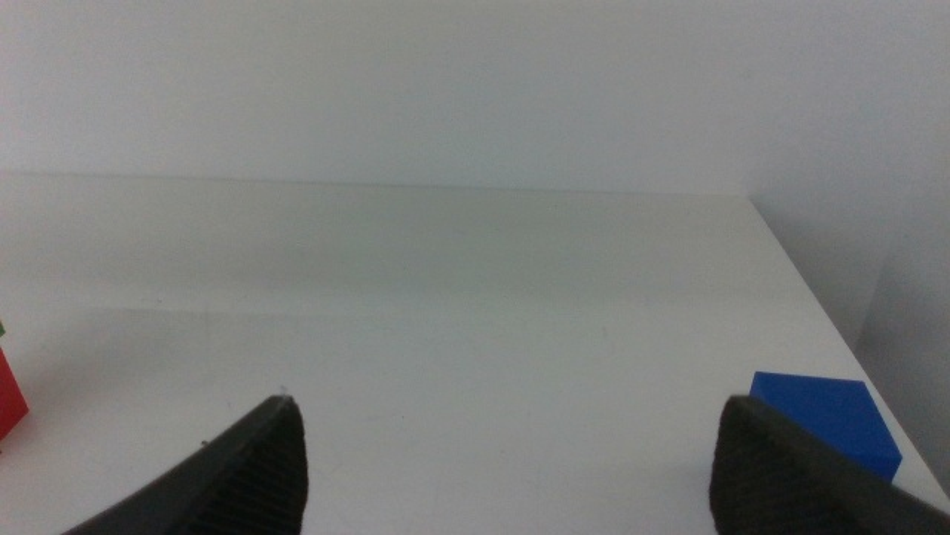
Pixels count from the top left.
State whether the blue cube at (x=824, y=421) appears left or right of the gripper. The blue cube at (x=824, y=421)? right.
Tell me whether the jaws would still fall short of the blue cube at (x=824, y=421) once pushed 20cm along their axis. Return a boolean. False
